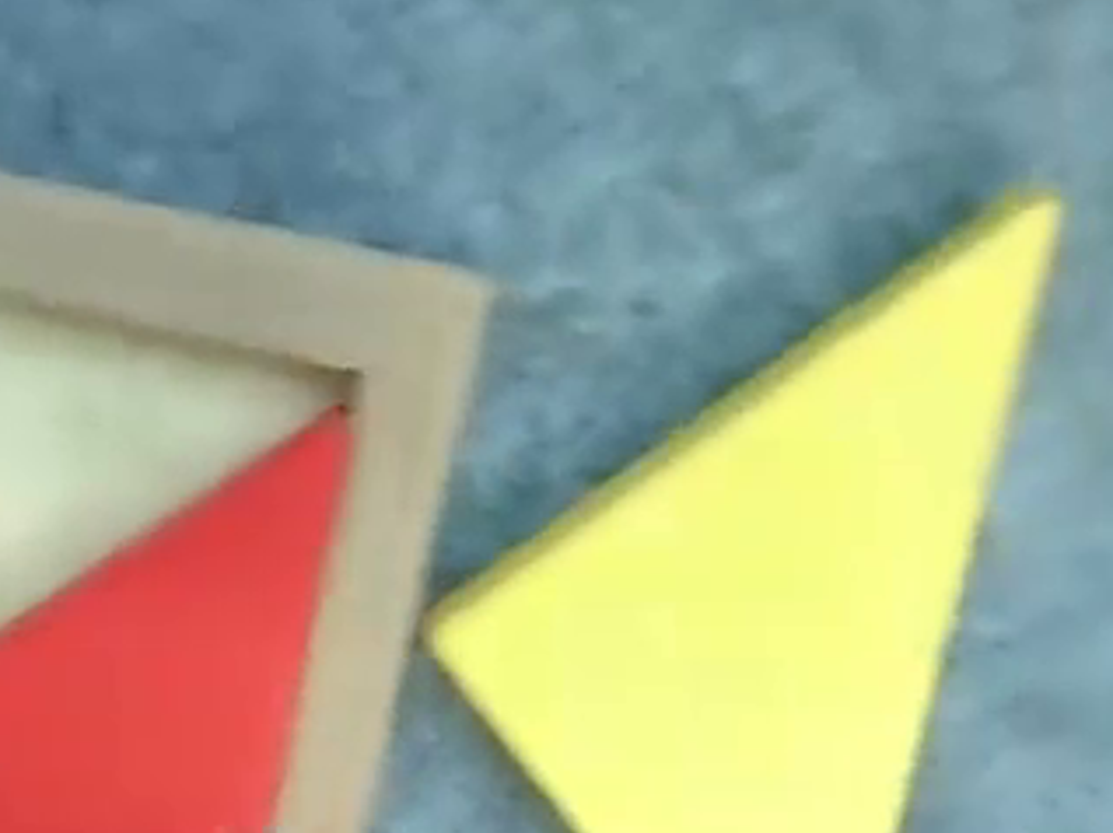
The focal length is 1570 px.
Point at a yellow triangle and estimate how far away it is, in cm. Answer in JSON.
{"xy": [768, 694], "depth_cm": 15.0}
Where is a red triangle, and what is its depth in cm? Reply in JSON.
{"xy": [85, 747], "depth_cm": 15.2}
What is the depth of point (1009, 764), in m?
0.159
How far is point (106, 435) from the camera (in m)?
0.150
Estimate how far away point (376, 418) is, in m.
0.143
